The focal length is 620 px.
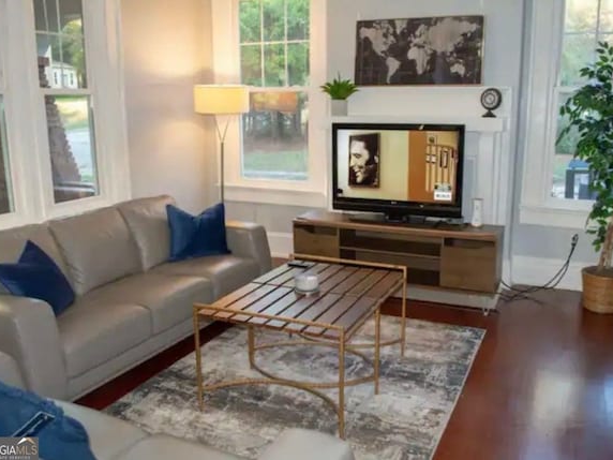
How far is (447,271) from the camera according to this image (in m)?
4.38

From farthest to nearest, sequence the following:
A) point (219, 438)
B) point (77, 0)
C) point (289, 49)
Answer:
1. point (289, 49)
2. point (77, 0)
3. point (219, 438)

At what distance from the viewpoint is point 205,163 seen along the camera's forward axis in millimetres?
6030

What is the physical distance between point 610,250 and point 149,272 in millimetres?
3114

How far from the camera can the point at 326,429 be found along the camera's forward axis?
2827mm

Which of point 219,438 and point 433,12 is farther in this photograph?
point 433,12

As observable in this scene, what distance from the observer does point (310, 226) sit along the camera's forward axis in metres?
4.79

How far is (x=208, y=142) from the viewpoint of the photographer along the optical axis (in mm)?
5983

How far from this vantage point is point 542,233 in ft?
15.9

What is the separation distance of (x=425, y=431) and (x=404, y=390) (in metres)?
0.39

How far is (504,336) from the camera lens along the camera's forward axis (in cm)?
392

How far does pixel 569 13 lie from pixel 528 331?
7.68 feet

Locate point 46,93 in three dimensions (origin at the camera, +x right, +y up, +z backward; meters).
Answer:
(-1.80, 0.94, -4.34)

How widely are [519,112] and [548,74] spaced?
1.09 ft

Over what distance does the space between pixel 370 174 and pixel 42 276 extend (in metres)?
2.50

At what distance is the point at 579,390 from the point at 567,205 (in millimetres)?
1942

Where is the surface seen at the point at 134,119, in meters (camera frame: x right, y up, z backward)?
(-1.39, 0.89, -5.05)

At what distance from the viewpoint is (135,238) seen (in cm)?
402

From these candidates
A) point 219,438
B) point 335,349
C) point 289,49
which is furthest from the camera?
point 289,49

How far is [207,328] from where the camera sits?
402 cm

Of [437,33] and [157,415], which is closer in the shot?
[157,415]

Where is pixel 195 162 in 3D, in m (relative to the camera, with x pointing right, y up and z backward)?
(-1.05, 0.64, -5.89)

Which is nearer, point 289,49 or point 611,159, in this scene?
point 611,159
